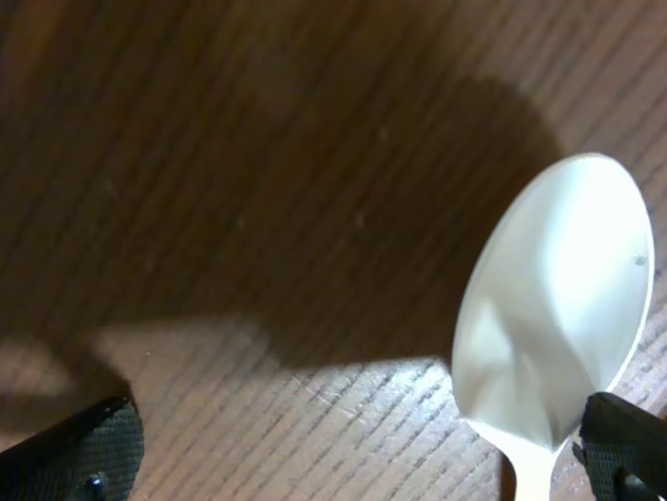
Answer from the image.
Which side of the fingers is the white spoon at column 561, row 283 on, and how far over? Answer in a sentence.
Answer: To be in line with the white spoon at column 561, row 283, the fingertips should slide 3.7 centimeters right.
